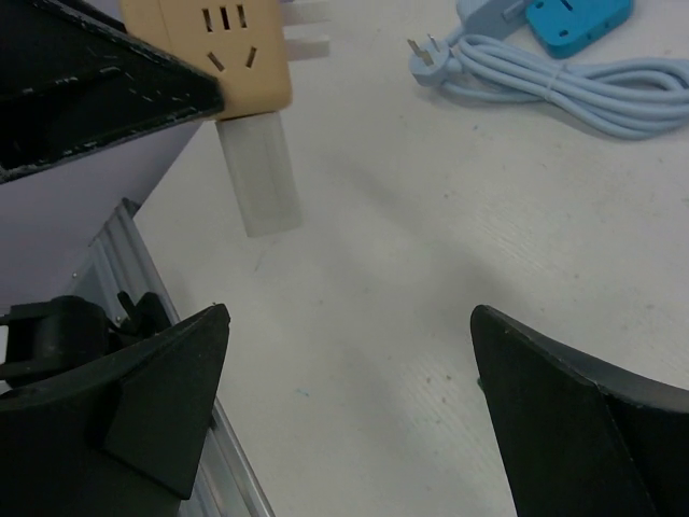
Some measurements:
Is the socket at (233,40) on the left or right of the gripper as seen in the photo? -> left
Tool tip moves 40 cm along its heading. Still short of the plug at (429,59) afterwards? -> no
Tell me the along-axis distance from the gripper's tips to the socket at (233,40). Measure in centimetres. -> 8.5 cm
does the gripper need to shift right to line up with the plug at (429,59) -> yes
